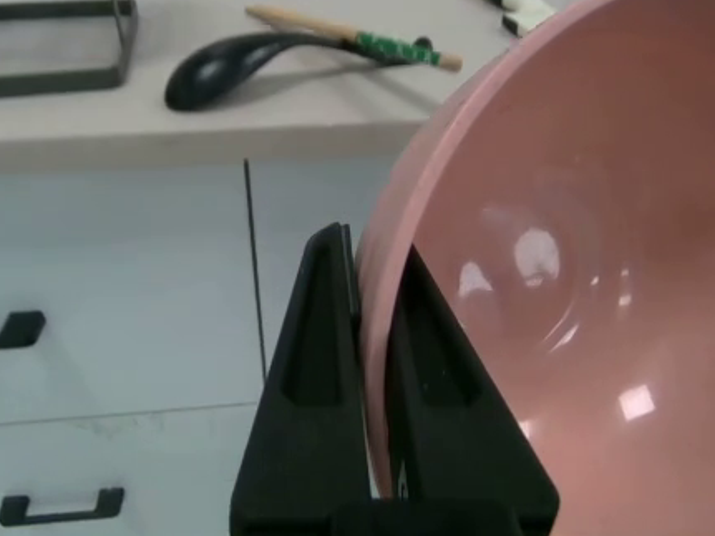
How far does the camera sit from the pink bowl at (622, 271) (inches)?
6.7 inches
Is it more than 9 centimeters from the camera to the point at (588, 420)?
Yes
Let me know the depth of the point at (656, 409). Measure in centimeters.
16.6 centimeters
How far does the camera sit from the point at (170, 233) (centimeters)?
30.9 centimeters
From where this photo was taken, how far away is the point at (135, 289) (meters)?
0.332 meters
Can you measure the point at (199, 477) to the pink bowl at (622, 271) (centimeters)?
41.9 centimeters
